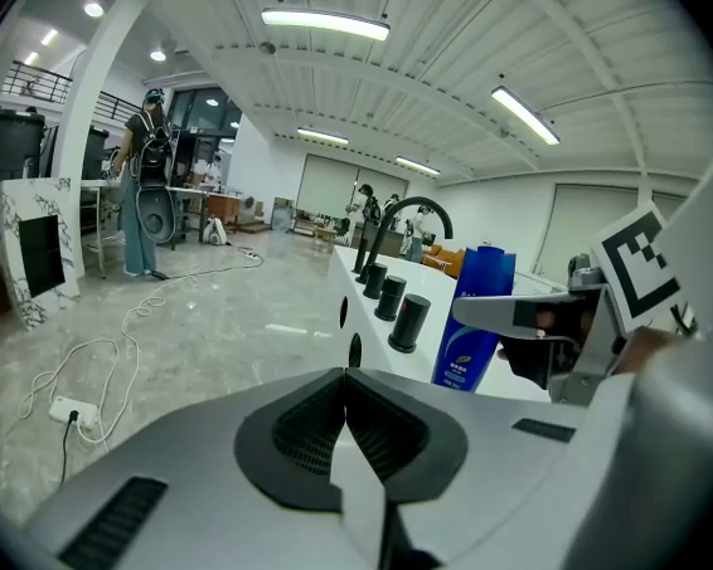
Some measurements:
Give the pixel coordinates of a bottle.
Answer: (470, 335)
